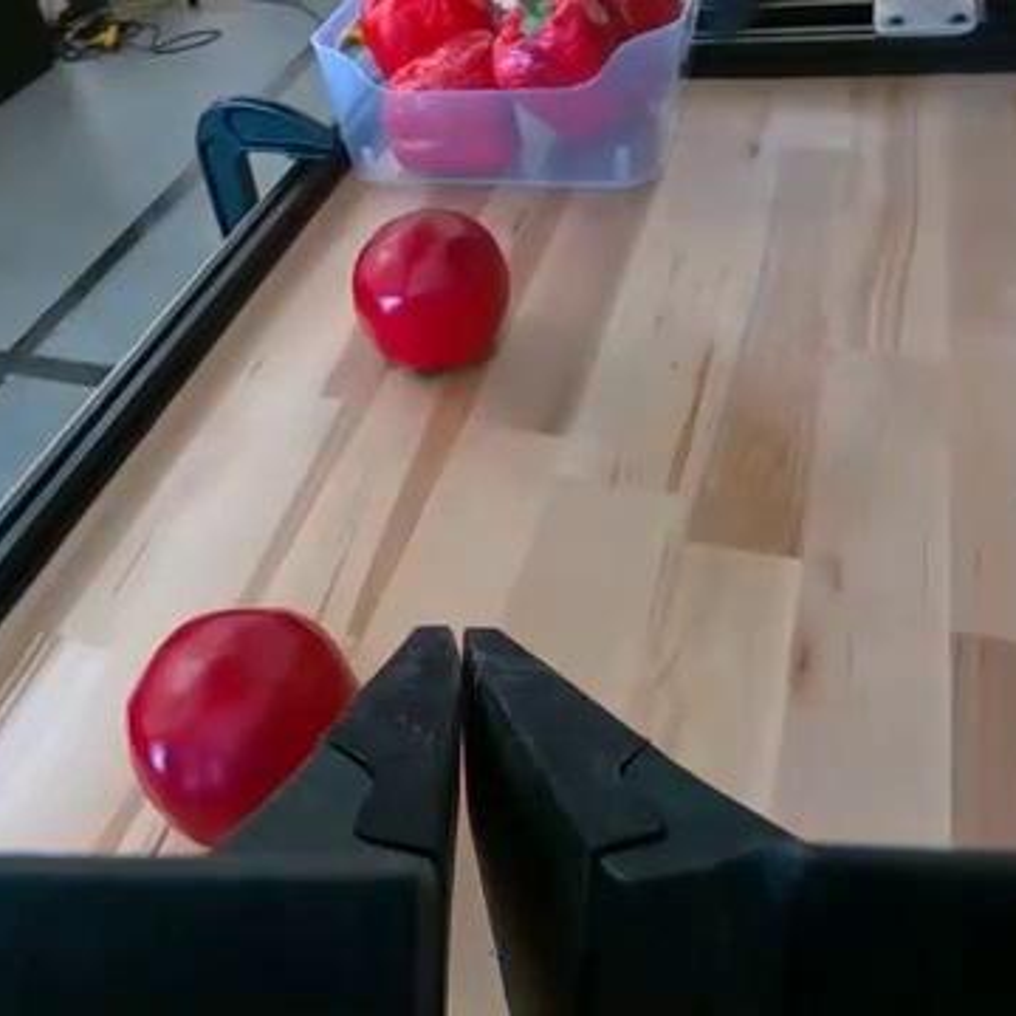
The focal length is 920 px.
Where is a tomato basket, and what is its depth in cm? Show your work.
Pixel: (585, 131)
Opposite edges: (328, 94), (675, 94)
Span in pixels = 675 - 328 = 347 px
Real span: about 18.4 cm
Distance = focal length * real span / span in pixels = 920 * 18.4 / 347 = 48.8 cm
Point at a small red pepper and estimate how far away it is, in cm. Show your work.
Pixel: (554, 46)
Opposite edges: (495, 69), (602, 69)
Span in pixels = 602 - 495 = 107 px
Real span: about 5.3 cm
Distance = focal length * real span / span in pixels = 920 * 5.3 / 107 = 45.6 cm
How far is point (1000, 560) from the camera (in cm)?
29.1
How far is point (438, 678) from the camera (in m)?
0.089
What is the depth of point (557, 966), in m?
0.069
